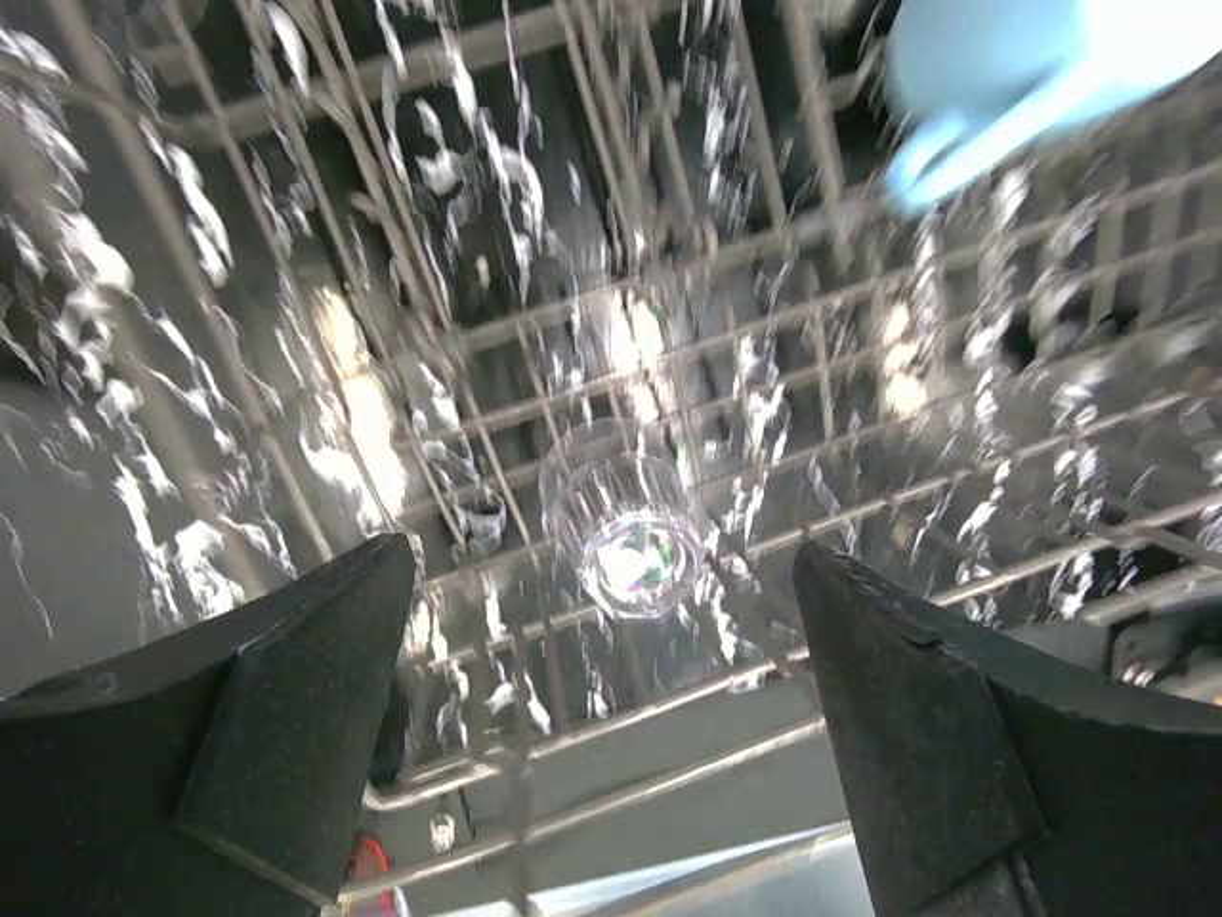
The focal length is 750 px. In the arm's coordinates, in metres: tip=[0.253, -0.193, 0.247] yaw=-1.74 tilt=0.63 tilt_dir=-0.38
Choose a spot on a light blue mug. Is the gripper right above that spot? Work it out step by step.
Light blue mug: pixel (990, 77)
Going straight down, the gripper lands at: (538, 386)
Offset right in the picture ~ 0.154 m
Offset up in the picture ~ 0.126 m
Picture right, in the arm's axes = (cos(yaw), sin(yaw)) = (cos(-1.74), sin(-1.74)) = (-0.168, -0.986)
Picture up, in the arm's axes = (-sin(yaw), cos(yaw)) = (0.986, -0.168)
Move = offset right * picture right + offset up * picture up = 0.154 * (-0.168, -0.986) + 0.126 * (0.986, -0.168) = (0.098, -0.173) m
Target = tip + move = (0.253, -0.193) + (0.098, -0.173) = (0.351, -0.366) m
Length of the move = sqrt(0.098**2 + (-0.173)**2) = 0.199 m
Lined up (within 0.02 m)? 0.199 >= 0.02, so no
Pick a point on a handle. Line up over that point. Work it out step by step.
Handle: pixel (951, 151)
Going straight down, the gripper lands at: (538, 386)
Offset right in the picture ~ 0.149 m
Offset up in the picture ~ 0.103 m
Picture right, in the arm's axes = (cos(yaw), sin(yaw)) = (cos(-1.74), sin(-1.74)) = (-0.168, -0.986)
Picture up, in the arm's axes = (-sin(yaw), cos(yaw)) = (0.986, -0.168)
Move = offset right * picture right + offset up * picture up = 0.149 * (-0.168, -0.986) + 0.103 * (0.986, -0.168) = (0.077, -0.164) m
Target = tip + move = (0.253, -0.193) + (0.077, -0.164) = (0.330, -0.357) m
Length of the move = sqrt(0.077**2 + (-0.164)**2) = 0.181 m
Lined up before the move (within 0.02 m)? 0.181 >= 0.02, so no
